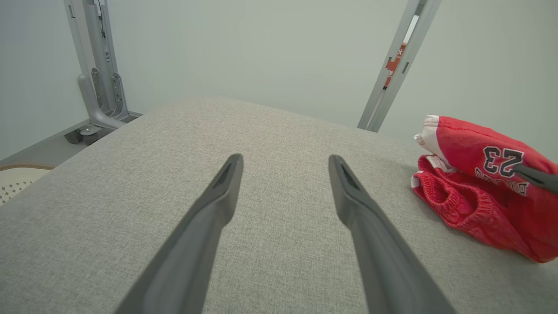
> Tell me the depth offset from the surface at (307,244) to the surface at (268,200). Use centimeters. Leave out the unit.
3.7
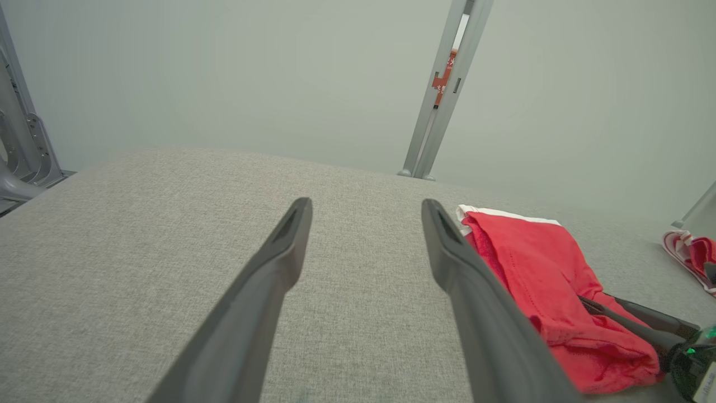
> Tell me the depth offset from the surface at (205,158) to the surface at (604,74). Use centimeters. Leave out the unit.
23.4
